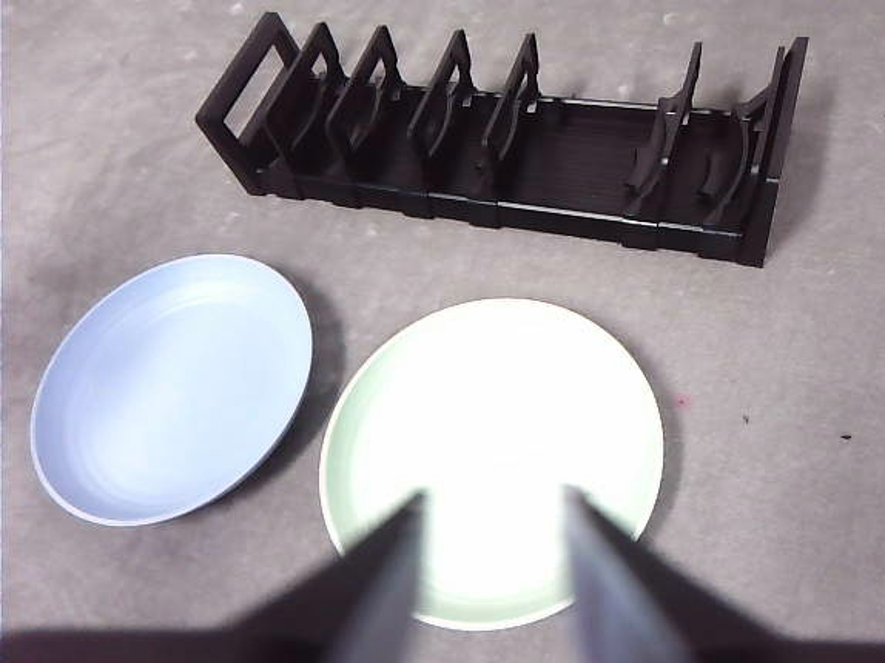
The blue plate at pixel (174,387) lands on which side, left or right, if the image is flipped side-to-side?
Right.
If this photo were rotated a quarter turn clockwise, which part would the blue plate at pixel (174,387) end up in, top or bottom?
Top.
